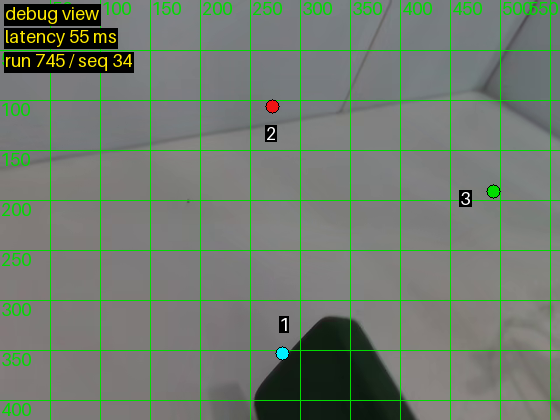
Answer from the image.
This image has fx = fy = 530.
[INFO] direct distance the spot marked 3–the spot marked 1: 359 mm
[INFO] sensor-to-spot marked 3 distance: 565 mm
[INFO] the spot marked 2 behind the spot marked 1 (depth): 190 mm
